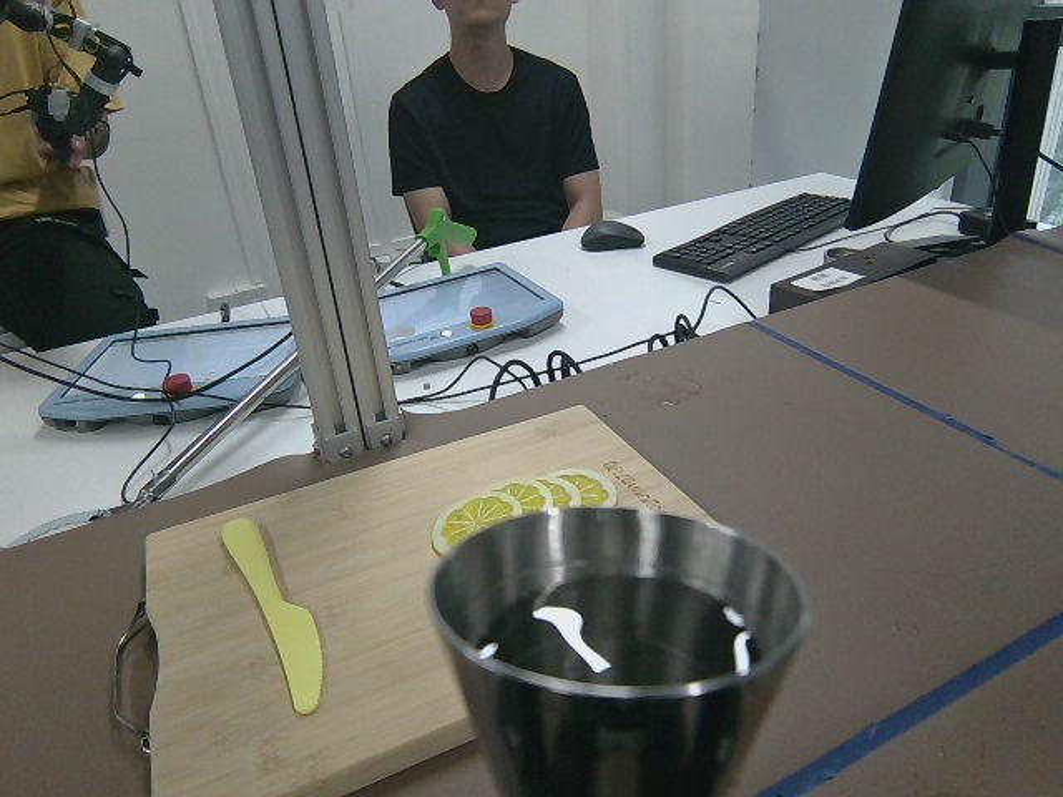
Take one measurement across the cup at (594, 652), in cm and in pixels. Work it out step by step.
Real size ≈ 4.2 cm
Edges: (449, 652), (793, 652)
Size in pixels = 793 − 449 = 344 px
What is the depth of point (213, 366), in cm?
95.1
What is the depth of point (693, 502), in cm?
49.7
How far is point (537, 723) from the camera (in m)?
0.087
